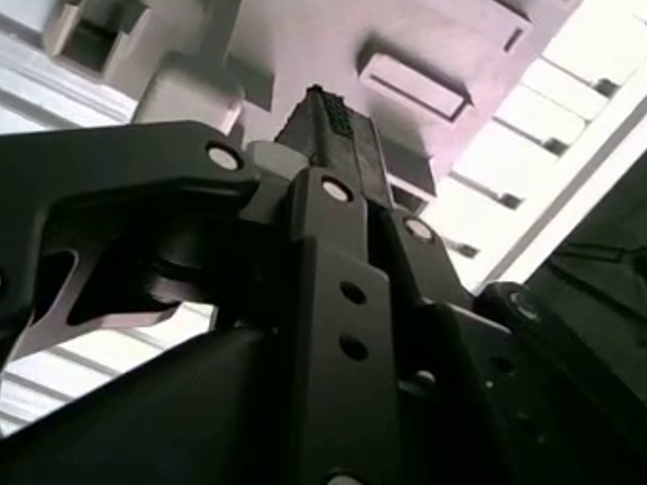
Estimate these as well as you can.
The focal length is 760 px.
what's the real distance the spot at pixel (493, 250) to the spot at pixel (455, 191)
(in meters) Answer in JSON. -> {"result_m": 0.048}
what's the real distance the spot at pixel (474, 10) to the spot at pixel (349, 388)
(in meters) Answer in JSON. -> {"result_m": 0.301}
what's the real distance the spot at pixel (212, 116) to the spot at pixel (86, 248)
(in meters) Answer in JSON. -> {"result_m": 0.142}
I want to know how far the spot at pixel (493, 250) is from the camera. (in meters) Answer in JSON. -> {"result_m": 0.449}
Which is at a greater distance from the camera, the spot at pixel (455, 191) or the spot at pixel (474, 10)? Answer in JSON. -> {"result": "spot at pixel (455, 191)"}
